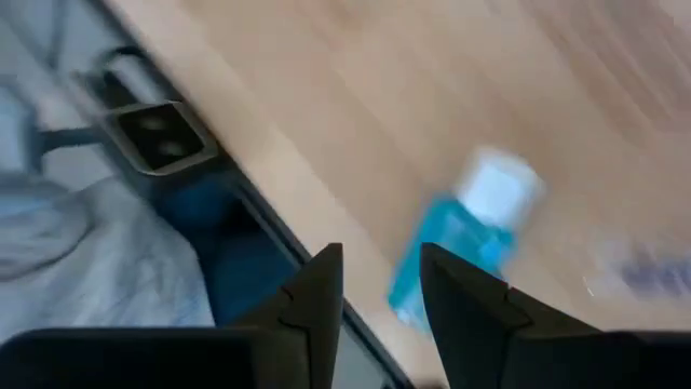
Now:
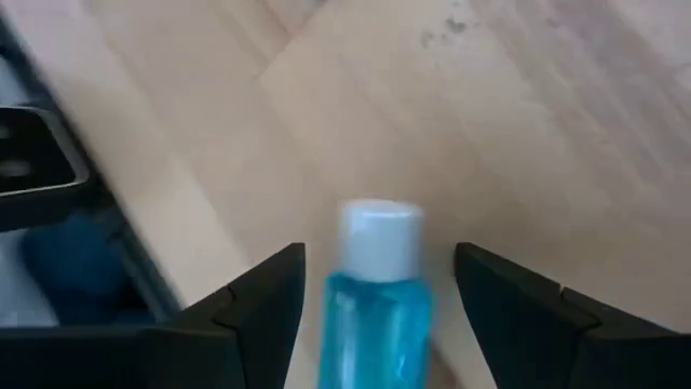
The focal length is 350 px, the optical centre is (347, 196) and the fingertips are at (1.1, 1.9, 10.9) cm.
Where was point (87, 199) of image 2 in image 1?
[215, 164]
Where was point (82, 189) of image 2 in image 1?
[212, 158]
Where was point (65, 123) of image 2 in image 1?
[188, 106]
